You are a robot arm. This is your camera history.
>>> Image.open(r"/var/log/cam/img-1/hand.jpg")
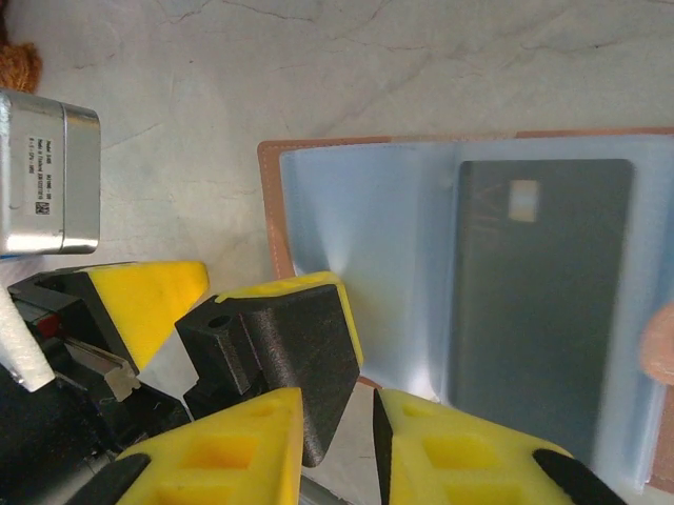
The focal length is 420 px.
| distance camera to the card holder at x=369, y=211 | 15.2 centimeters |
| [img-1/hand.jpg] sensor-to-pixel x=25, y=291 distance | 16.3 centimeters |
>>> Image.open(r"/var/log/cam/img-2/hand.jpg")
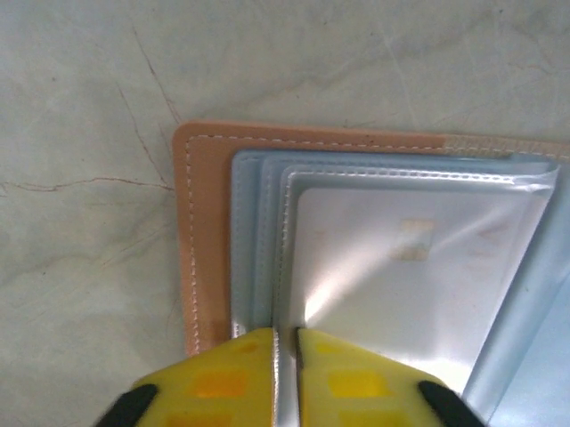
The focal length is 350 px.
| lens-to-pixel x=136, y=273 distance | 9.3 centimeters |
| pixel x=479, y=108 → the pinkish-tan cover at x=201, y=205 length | 6.7 centimeters |
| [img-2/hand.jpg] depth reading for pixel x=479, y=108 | 7.7 centimeters |
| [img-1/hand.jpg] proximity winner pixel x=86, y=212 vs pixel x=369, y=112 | Pixel x=86, y=212 |
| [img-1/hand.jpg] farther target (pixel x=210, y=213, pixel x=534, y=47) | Pixel x=210, y=213 |
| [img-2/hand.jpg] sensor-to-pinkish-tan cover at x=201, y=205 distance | 8.3 centimeters |
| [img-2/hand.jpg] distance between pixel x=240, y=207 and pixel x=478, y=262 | 6.7 centimeters |
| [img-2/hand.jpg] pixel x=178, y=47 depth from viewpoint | 6.8 centimeters |
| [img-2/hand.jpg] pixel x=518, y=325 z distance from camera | 10.8 centimeters |
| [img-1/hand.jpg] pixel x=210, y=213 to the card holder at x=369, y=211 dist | 10.5 centimeters |
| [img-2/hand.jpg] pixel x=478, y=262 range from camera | 9.6 centimeters |
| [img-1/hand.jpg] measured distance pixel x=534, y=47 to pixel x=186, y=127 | 16.8 centimeters |
